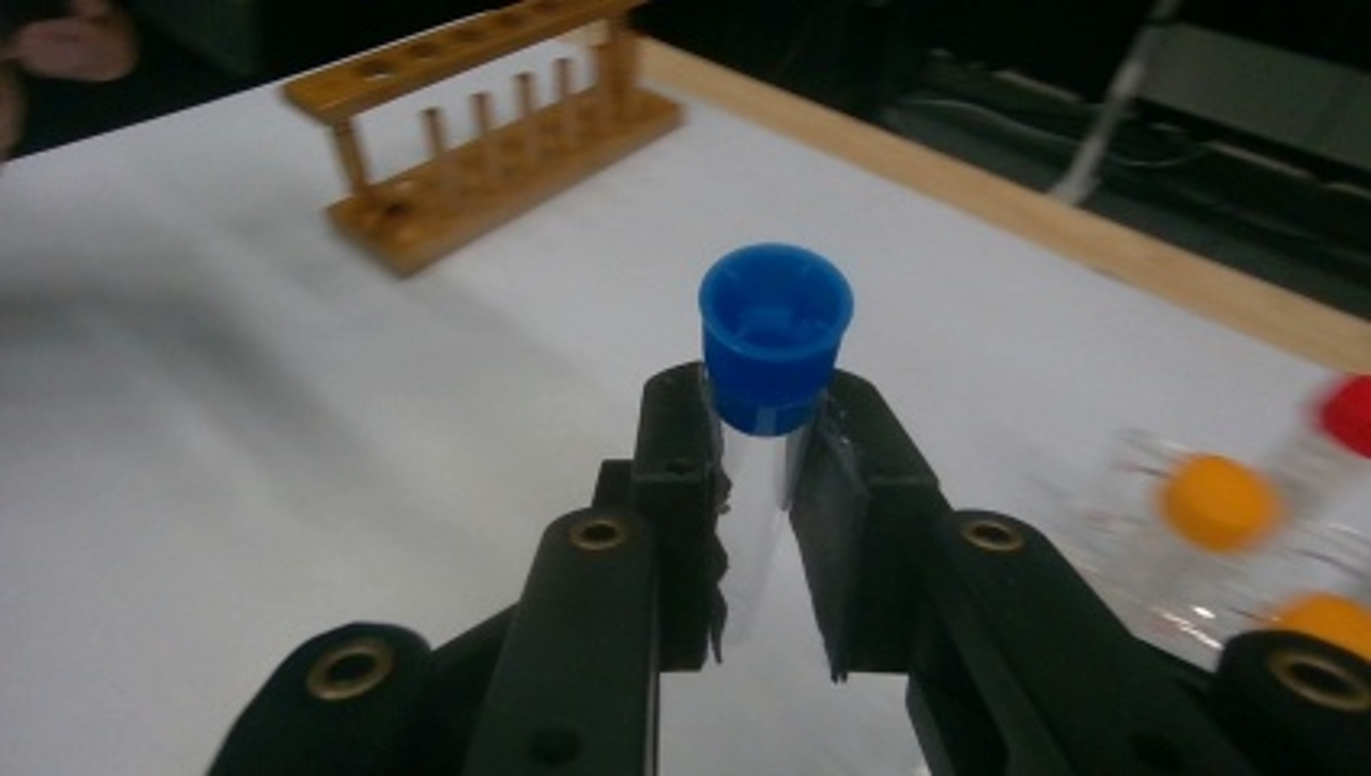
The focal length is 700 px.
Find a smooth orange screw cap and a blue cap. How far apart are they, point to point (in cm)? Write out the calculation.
Smooth orange screw cap: at (1220, 502), depth ≈ 15.4 cm
Blue cap: at (774, 289), depth ≈ 7.2 cm
Gap in the image plane ≈ 11.5 cm
Depth gap = 15.4 − 7.2 = 8.2 cm
Total distance = √(gap in the image plane² + depth gap²) = √(11.5² + 8.2²) = 14.1 cm
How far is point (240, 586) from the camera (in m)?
0.253
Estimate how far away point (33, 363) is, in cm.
31.8
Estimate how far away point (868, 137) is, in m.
0.545
